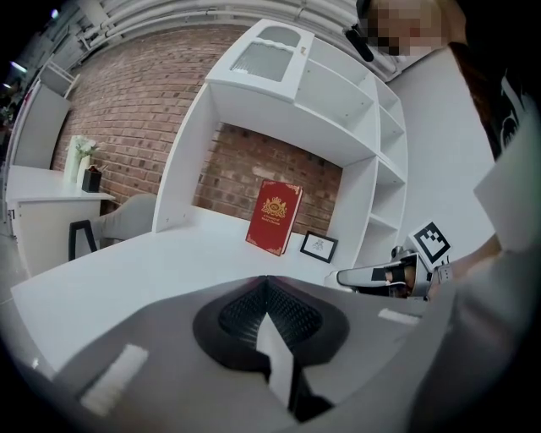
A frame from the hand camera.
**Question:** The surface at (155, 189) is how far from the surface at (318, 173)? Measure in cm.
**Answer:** roughly 92.2 cm

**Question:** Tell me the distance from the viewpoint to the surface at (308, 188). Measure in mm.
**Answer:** The camera is 702 mm from the surface at (308, 188).

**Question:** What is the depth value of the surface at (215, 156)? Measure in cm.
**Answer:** 59.6 cm or so.

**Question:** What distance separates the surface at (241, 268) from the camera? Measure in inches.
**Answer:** 12.0 in from the camera.

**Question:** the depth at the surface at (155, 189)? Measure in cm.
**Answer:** Looks like 55.3 cm.

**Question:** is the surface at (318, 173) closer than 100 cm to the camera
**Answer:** yes

